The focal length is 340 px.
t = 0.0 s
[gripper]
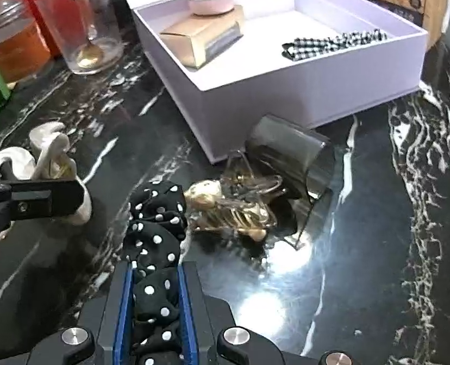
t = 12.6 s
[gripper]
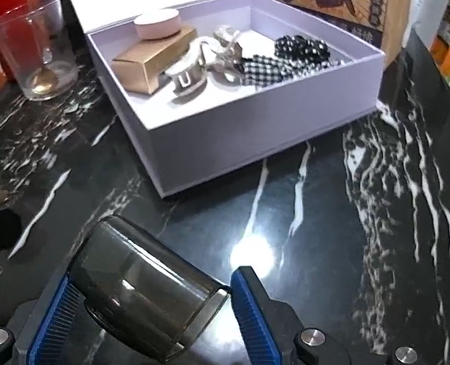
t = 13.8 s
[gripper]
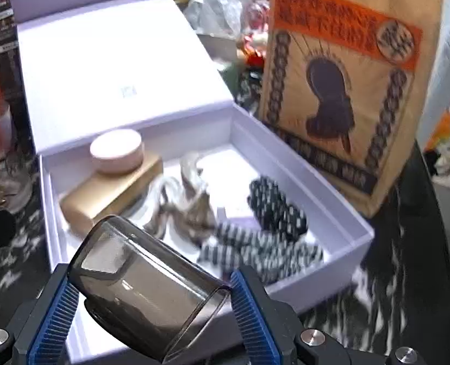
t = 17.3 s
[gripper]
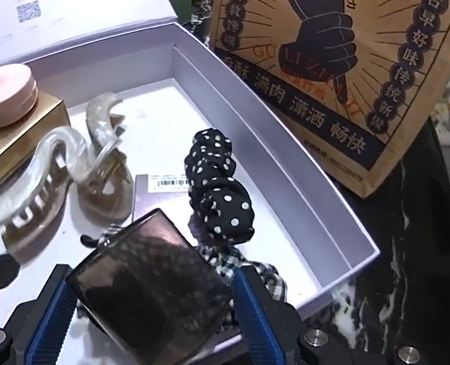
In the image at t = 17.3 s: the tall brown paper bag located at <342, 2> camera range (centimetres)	15.8
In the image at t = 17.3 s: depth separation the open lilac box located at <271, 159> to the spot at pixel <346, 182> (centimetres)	3.2
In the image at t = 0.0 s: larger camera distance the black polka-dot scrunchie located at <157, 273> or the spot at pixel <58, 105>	spot at pixel <58, 105>
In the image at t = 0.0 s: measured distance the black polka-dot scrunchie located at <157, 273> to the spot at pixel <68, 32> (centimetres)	31.7
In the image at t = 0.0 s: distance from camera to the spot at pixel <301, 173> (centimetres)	16.8
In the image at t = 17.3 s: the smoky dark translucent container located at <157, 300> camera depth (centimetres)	8.6
